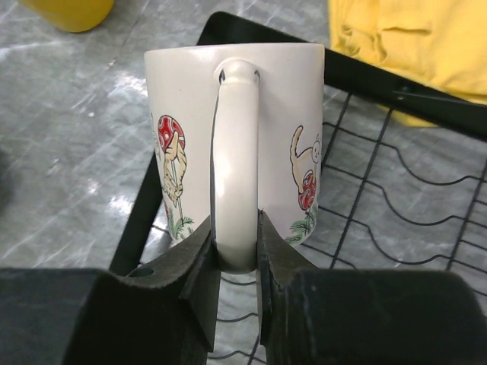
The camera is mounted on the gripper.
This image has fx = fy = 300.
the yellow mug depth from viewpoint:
27.4 cm
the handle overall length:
8.4 cm
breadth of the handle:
1.7 cm
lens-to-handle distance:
10.8 cm
